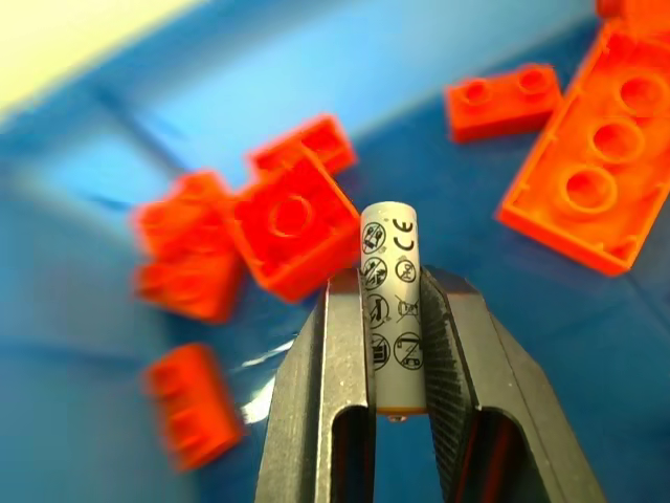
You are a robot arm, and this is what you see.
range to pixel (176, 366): 129 millimetres
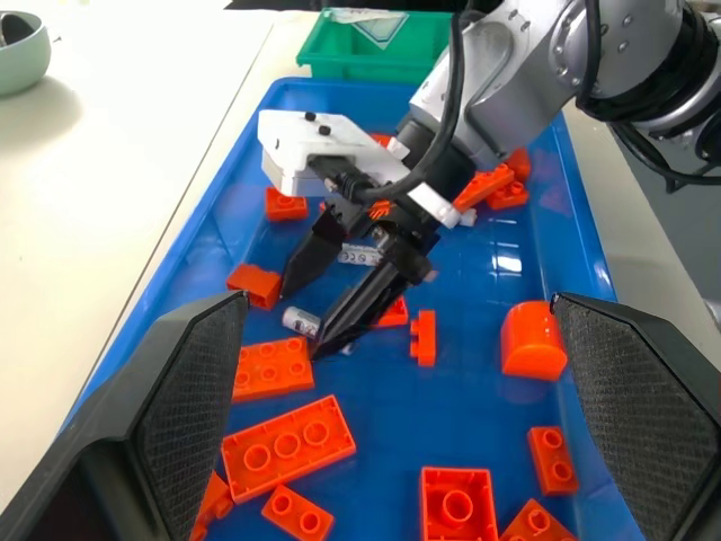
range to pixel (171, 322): 75 millimetres
